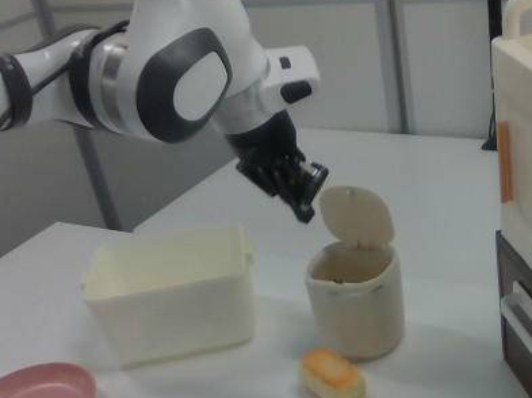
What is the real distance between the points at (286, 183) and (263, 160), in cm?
5.5
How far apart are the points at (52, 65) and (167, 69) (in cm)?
12.6
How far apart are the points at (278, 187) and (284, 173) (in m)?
0.036
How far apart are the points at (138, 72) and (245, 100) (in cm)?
13.5
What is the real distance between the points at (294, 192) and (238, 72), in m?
0.188
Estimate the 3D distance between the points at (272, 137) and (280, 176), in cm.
6.2
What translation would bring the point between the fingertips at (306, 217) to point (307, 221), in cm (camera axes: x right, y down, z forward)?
0.2, 0.6, -0.9
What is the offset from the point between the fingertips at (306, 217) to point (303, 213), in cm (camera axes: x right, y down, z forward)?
-0.2, -0.3, -2.0
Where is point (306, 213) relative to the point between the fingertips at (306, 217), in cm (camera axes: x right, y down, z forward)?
0.2, -0.2, -2.4
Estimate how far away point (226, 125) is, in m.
0.863
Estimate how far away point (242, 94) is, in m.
0.834
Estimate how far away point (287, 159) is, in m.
0.924
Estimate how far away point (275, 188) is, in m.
0.979
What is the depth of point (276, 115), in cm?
88.8
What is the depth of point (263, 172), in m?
0.956
